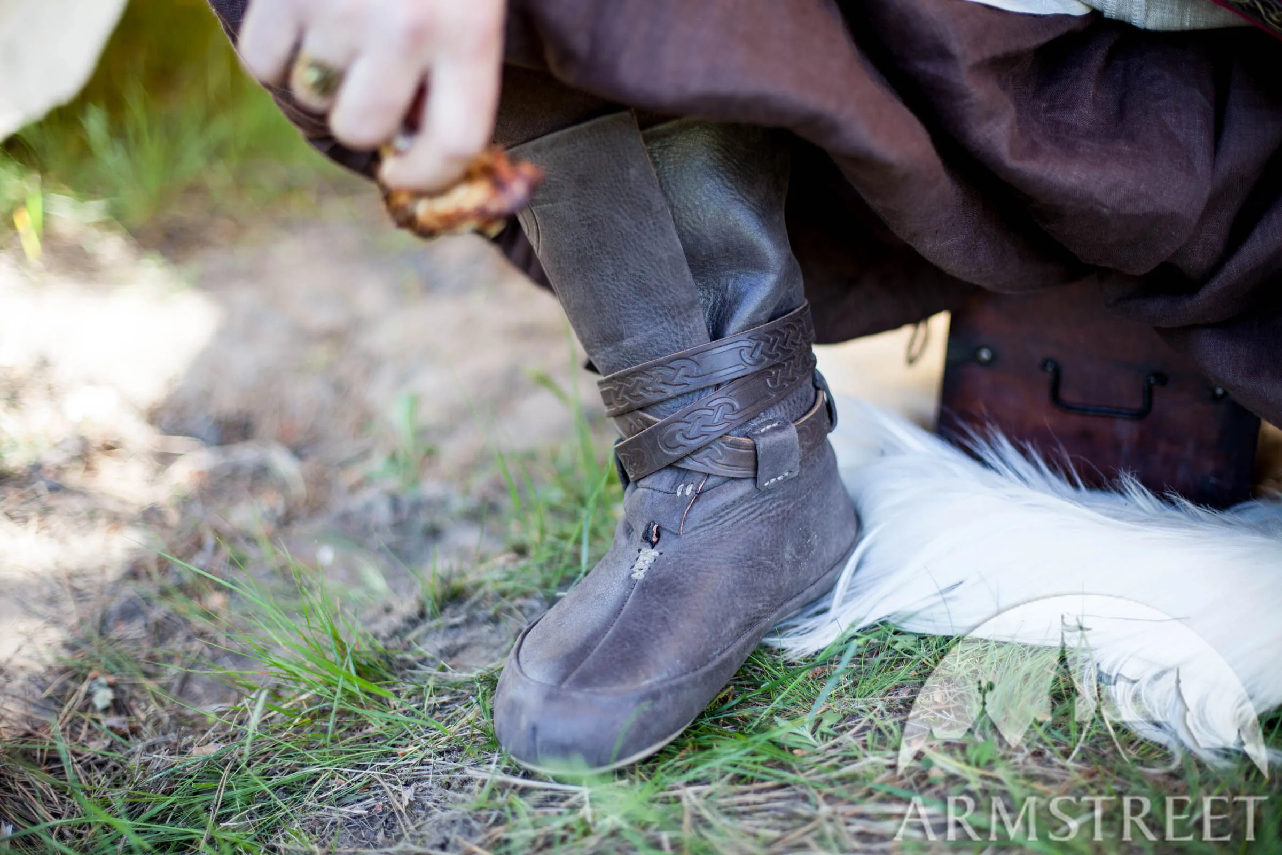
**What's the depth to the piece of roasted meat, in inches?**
20.6 in.

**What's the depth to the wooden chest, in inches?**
32.9 in.

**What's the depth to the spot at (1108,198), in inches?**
24.8 in.

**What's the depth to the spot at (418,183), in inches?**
20.2 in.

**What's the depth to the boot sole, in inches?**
26.9 in.

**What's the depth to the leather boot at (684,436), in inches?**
25.8 in.

